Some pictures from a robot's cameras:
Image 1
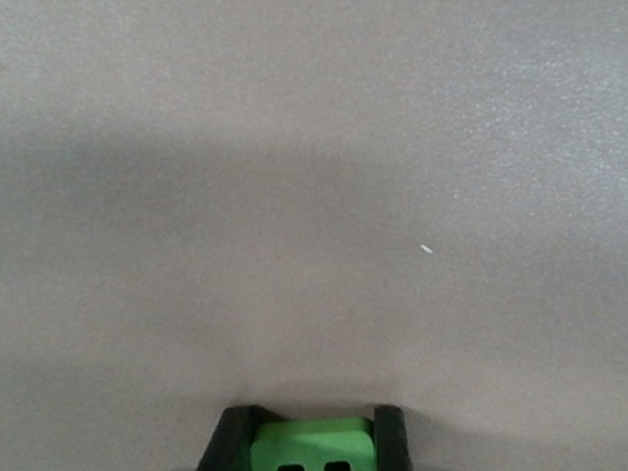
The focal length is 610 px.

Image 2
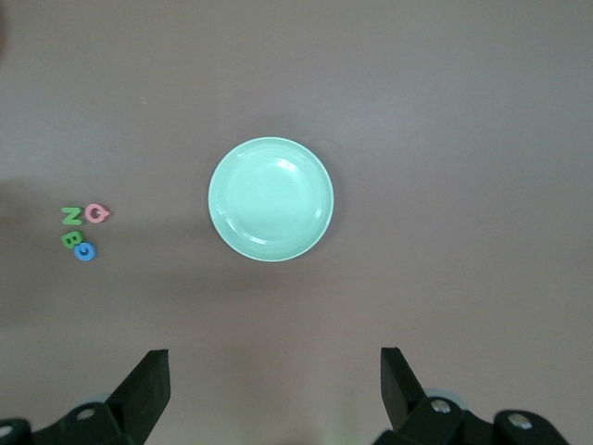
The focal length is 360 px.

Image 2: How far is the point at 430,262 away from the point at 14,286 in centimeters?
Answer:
They're about 72.4 centimetres apart.
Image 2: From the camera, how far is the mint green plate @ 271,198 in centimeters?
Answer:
59.1 centimetres, roughly.
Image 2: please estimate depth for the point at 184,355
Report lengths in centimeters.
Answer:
64.0 centimetres or so.
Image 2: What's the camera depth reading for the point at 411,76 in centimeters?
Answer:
Its depth is about 55.8 centimetres.
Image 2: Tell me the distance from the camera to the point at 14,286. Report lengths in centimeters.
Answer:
Approximately 62.4 centimetres.
